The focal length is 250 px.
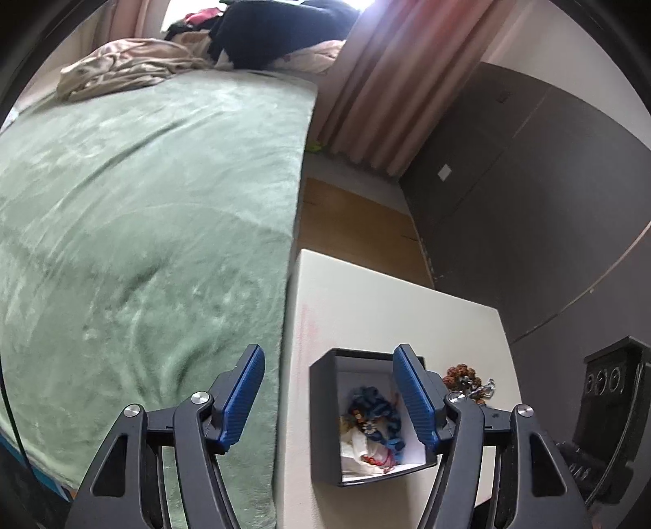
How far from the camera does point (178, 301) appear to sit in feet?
0.74

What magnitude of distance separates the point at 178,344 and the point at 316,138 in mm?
1556

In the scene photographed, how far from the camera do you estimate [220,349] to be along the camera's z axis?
0.22 metres

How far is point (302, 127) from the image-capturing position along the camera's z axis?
63.2 centimetres

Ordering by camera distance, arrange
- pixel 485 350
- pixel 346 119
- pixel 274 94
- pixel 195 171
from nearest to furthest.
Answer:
pixel 195 171
pixel 485 350
pixel 274 94
pixel 346 119

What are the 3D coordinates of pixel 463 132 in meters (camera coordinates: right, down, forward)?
(0.790, -0.876, 1.110)

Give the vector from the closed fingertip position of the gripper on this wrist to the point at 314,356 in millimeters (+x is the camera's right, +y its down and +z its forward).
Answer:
(-13, 43, 126)

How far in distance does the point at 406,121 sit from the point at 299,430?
5.485ft

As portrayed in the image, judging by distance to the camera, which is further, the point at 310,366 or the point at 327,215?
the point at 327,215

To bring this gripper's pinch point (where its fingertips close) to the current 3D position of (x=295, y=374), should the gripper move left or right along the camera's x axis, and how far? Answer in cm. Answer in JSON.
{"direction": "left", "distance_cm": 3.2}

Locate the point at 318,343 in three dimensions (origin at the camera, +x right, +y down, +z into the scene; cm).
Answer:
(-1.0, 6.6, 26.8)

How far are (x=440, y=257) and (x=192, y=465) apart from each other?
4.270ft

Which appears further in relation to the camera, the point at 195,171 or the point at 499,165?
the point at 499,165

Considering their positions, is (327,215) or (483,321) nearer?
(483,321)

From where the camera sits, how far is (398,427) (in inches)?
8.98

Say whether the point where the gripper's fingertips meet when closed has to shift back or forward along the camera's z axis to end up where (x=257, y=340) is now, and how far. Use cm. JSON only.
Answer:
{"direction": "forward", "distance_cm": 11.2}

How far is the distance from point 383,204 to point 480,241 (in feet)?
2.21

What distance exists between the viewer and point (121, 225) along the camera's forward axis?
0.774 ft

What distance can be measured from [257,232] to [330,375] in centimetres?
21.6

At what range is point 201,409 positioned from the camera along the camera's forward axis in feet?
0.22

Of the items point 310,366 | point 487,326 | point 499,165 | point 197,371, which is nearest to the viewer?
point 197,371

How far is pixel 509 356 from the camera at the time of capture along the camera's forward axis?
0.39 meters

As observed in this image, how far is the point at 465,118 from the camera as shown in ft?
3.58

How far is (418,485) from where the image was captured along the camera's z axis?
20.2cm

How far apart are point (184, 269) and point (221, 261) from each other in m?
0.05

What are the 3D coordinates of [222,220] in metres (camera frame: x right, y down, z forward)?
(-0.142, -0.084, 0.310)

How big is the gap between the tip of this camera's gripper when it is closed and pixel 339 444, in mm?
87
